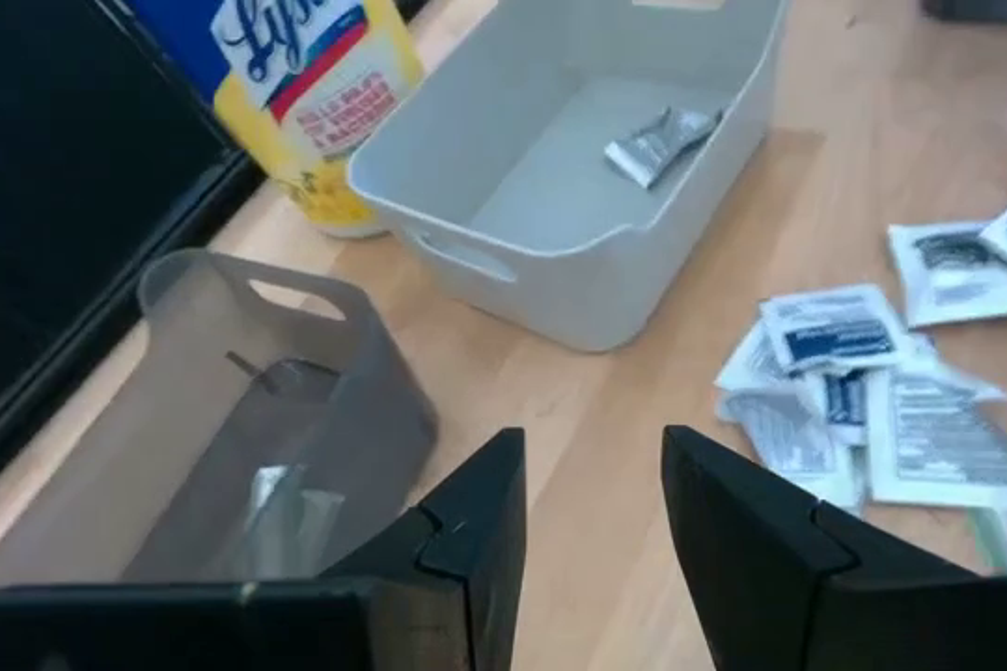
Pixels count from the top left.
Would you mind estimating how wide the white printed packet at (836, 328) is, in inches? Round it. Digits only.
Answer:
2
